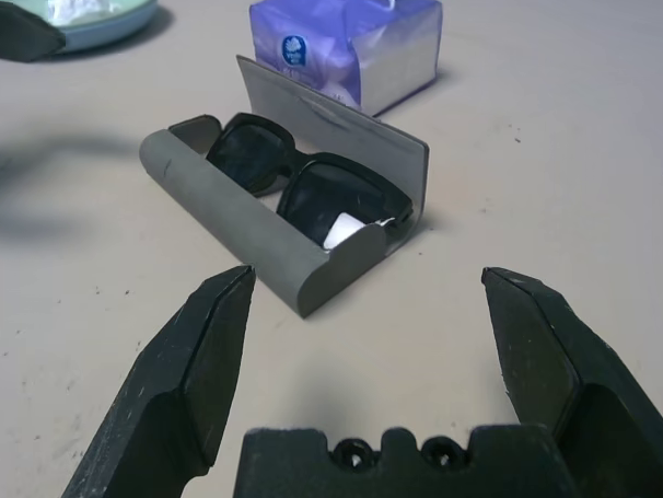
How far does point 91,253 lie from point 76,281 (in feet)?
0.064

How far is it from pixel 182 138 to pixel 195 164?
0.040 m

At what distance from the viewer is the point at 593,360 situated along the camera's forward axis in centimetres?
8.2

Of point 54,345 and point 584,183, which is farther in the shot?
point 584,183

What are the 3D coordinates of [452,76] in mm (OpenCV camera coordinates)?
(103, -148, 367)

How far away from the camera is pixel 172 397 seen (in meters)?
0.077

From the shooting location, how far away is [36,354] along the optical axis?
0.175 meters

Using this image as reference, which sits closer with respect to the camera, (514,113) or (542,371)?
(542,371)

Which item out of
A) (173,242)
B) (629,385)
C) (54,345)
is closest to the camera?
(629,385)

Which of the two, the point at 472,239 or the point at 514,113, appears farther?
the point at 514,113

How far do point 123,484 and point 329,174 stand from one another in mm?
182

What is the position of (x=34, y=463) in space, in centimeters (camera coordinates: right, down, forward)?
(-10.2, 7.3, 14.5)

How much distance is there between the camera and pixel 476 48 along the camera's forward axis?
40.8cm

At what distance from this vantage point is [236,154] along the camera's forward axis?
0.258m

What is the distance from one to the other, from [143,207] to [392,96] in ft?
0.638

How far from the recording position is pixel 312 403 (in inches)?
6.36

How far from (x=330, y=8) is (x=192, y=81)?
134 mm

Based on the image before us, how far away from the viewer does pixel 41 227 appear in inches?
9.08

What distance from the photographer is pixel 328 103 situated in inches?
8.87

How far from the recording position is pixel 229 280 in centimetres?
10.9

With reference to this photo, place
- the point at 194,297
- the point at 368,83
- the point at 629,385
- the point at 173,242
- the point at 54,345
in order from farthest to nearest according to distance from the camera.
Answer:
1. the point at 368,83
2. the point at 173,242
3. the point at 54,345
4. the point at 194,297
5. the point at 629,385

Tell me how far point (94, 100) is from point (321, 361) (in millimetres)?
298

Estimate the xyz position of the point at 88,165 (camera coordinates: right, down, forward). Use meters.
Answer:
(-0.156, -0.054, 0.272)
